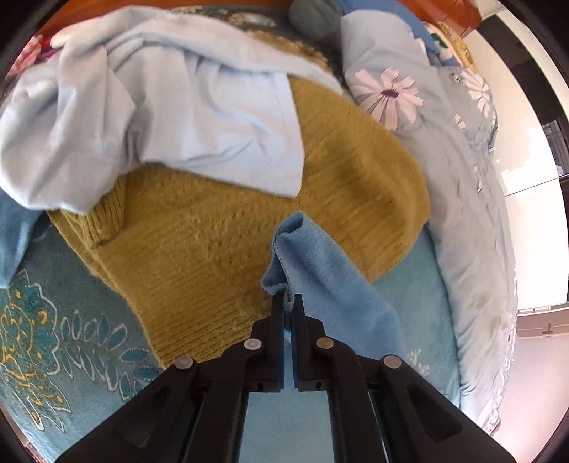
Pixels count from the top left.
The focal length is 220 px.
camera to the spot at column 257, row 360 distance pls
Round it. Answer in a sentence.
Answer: The range from the camera to the spot at column 257, row 360 is 3 in.
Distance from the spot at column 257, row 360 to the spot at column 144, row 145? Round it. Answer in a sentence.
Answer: In the real scene, the spot at column 144, row 145 and the spot at column 257, row 360 are separated by 6 in, point to point.
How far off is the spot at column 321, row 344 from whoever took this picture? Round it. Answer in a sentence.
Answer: The camera depth at the spot at column 321, row 344 is 3 in.
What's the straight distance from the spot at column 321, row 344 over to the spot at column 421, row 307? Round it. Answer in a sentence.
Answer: The spot at column 321, row 344 and the spot at column 421, row 307 sit about 10 in from each other.
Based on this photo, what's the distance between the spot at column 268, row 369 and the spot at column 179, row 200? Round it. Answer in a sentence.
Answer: As the crow flies, the spot at column 268, row 369 to the spot at column 179, row 200 is 5 in.
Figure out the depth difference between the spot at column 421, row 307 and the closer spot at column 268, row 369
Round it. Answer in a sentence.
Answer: From the viewpoint, the spot at column 421, row 307 is farther than the spot at column 268, row 369 by approximately 7 in.
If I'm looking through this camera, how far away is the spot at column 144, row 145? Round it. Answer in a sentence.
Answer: Seen from the camera, the spot at column 144, row 145 lies at a depth of 5 in.
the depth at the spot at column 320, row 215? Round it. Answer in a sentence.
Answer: The spot at column 320, row 215 has a depth from the camera of 7 in.
